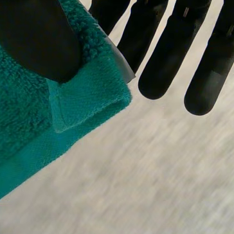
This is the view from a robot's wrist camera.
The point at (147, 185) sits 58 cm from the camera.
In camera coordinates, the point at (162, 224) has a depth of 58 cm.
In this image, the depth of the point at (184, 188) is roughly 59 cm.
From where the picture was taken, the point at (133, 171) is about 57 cm away.
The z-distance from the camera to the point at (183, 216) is 59 cm.
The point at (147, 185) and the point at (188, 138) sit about 14 cm from each other.
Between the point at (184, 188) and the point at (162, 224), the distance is 9 cm.
